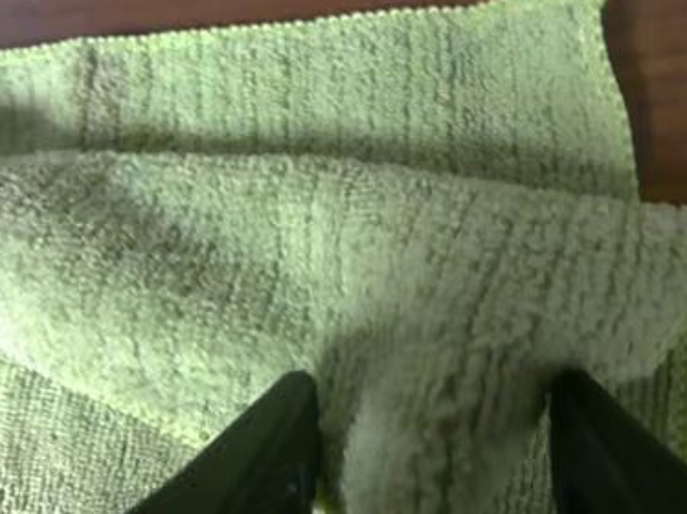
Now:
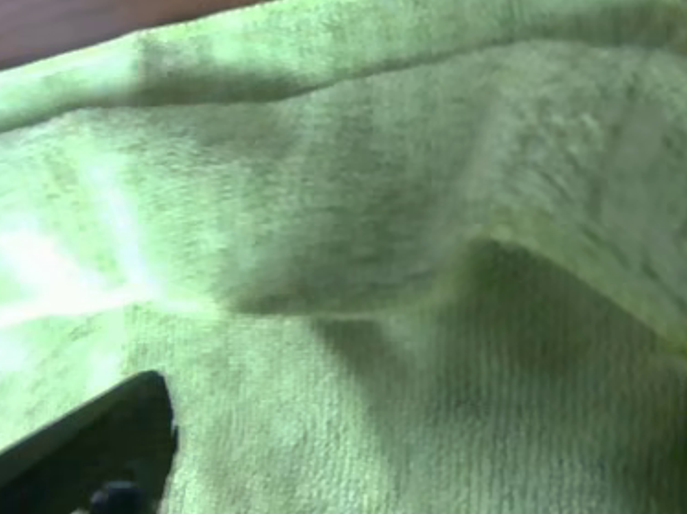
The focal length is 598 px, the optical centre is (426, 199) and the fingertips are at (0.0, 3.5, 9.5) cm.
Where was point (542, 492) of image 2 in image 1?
out of view
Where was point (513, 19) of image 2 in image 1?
[456, 75]
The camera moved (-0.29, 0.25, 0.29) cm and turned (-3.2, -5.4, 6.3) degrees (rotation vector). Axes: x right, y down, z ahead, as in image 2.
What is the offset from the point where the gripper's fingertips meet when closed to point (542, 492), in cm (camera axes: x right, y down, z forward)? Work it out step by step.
In image 1: out of view, so can't triangulate
Estimated depth ≈ 10.1 cm
Right of the camera = (x - centre x) * depth / focal length = (542 - 426) * 10.1 / 598 = 2.0 cm
Down from the camera = (y - centre y) * depth / focal length = (492 - 199) * 10.1 / 598 = 4.9 cm
From the fingertips = (right, down, depth) - fingertips = (2.0, 4.9, 10.1) - (0.0, 3.5, 9.5) = (2.0, 1.4, 0.6) cm
Would the fingertips close on that exact spot? maybe
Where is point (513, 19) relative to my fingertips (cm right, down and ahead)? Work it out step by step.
In image 1: (456, 75)
Lens distortion: small
Corrected for the turn = (456, 75) rotated by (3.2, 5.4, -6.3) degrees = (498, 33)
Disparity in x = 498 - 513 = -15 px
Pixels from centre = 498 - 426 = 72 px
Depth = (focal length * move right - pixels from centre * move ahead) / disparity = (598 * (-0.29) - 72 * 0.29) / (-15) = (-173.42 - 20.88) / (-15) = -194.3 / (-15) = 13.0 cm
Right of the camera = (x - centre x) * depth / focal length = (513 - 426) * 13.0 / 598 = 1.9 cm
Down from the camera = (y - centre y) * depth / focal length = (19 - 199) * 13.0 / 598 = -3.9 cm
From the fingertips = (right, down, depth) - fingertips = (1.9, -3.9, 13.0) - (0.0, 3.5, 9.5) = (1.9, -7.4, 3.5) cm
Would the fingertips close on that exact spot? no
